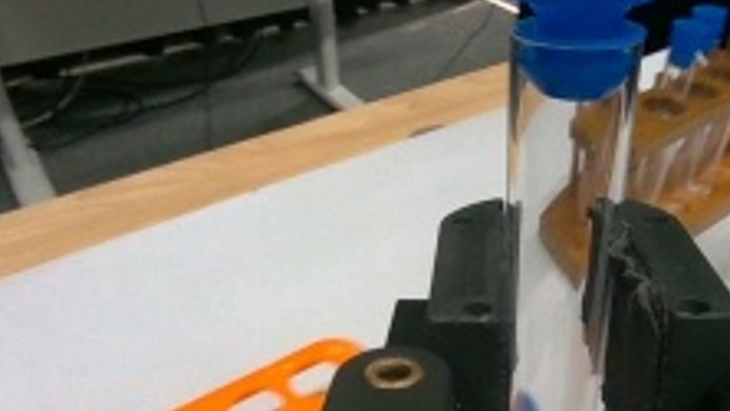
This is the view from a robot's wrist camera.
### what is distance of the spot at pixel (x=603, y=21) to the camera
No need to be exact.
Somewhere near 6 cm.

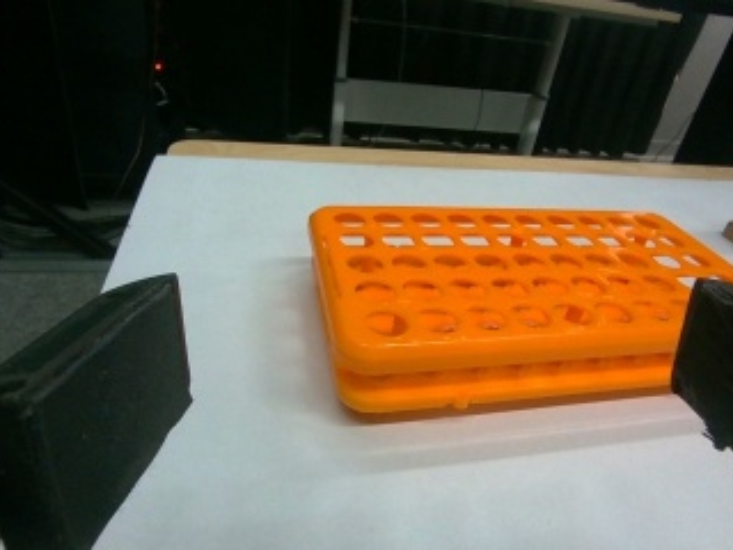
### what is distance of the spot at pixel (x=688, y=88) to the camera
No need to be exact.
Somewhere near 243 cm.

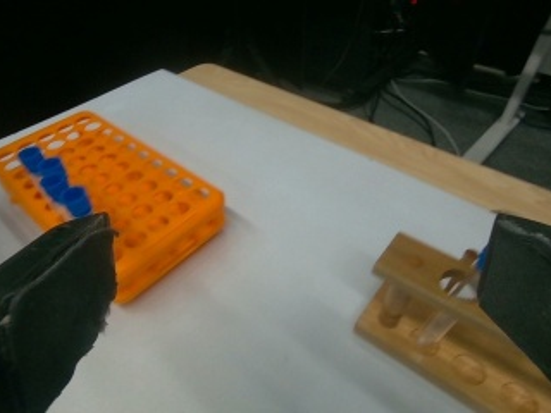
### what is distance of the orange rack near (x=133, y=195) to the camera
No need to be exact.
Somewhere near 33 cm.

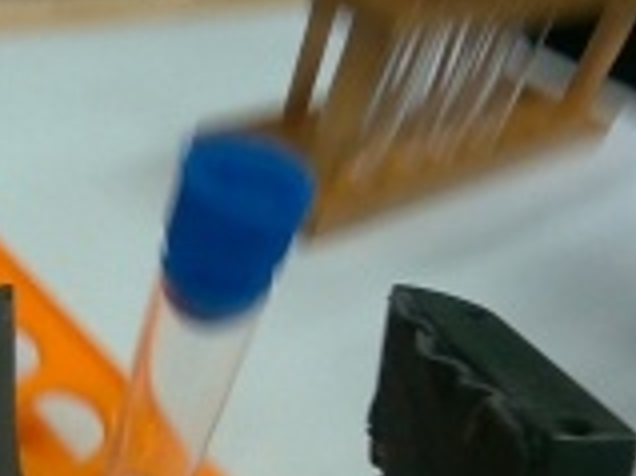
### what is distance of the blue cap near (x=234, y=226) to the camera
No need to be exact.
Somewhere near 10 cm.

